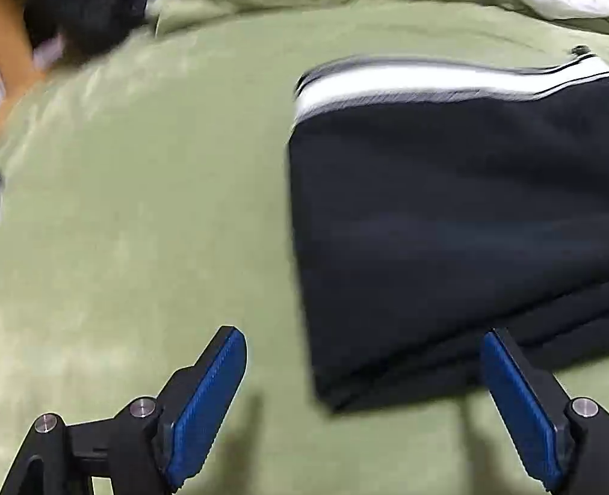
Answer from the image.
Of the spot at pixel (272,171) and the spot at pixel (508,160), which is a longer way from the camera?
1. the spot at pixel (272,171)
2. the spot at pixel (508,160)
1
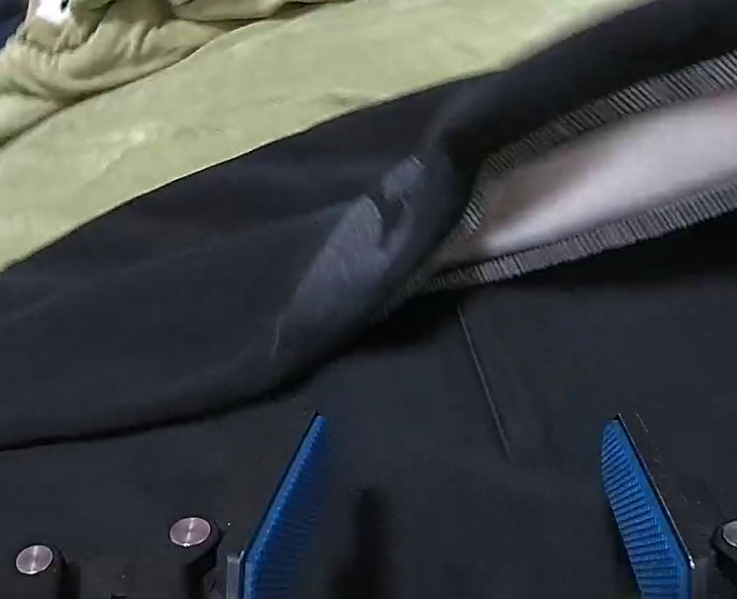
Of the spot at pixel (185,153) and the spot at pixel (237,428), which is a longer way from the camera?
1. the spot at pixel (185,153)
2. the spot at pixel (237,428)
1
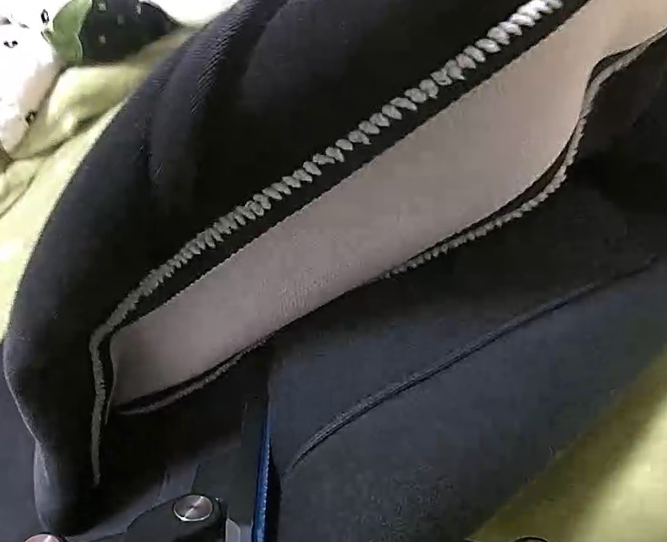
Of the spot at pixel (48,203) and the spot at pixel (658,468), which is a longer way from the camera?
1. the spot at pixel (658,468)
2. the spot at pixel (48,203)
2
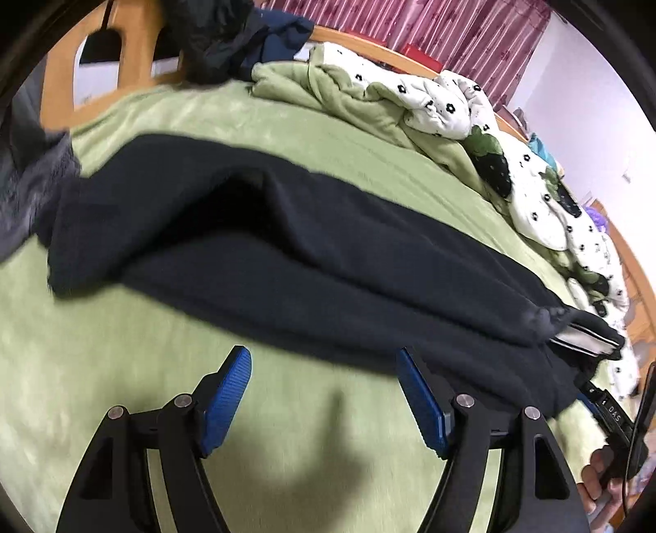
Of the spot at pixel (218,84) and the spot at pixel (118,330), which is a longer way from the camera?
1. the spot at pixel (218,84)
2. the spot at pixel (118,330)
1
